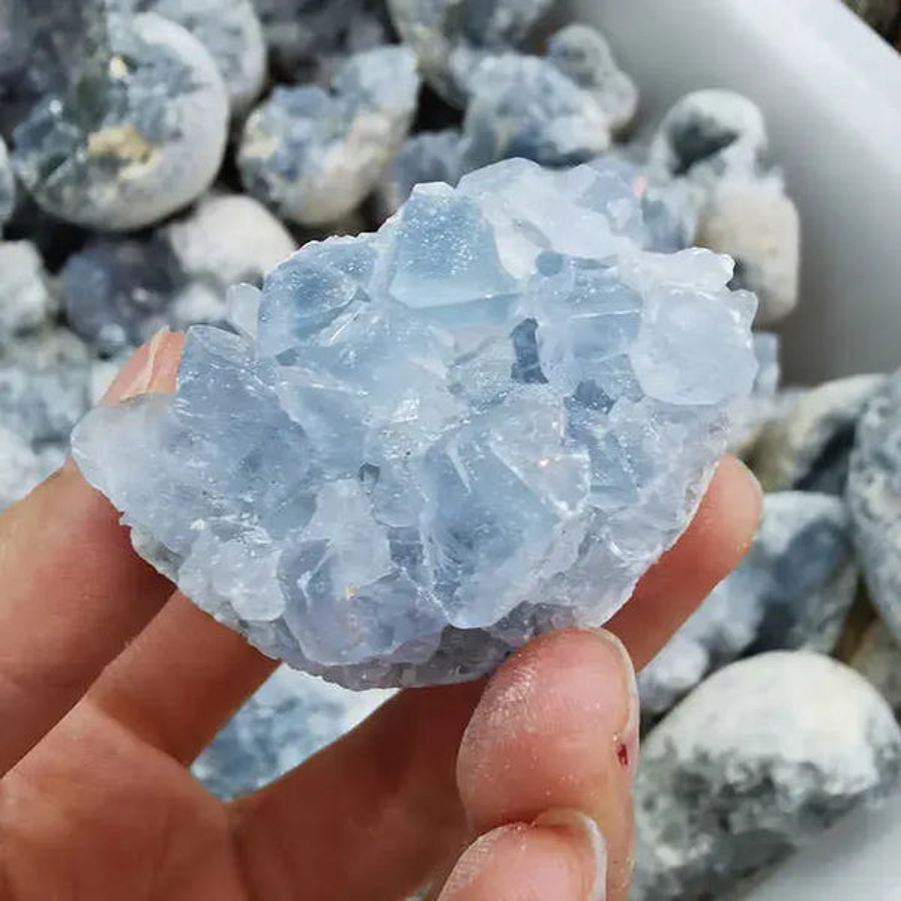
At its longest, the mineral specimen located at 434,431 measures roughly seven centimetres.
